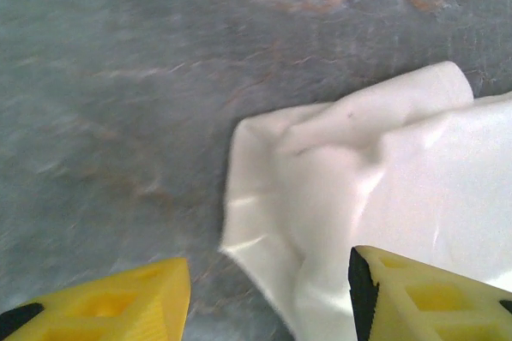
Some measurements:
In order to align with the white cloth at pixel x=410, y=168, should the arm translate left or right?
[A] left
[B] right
[B] right
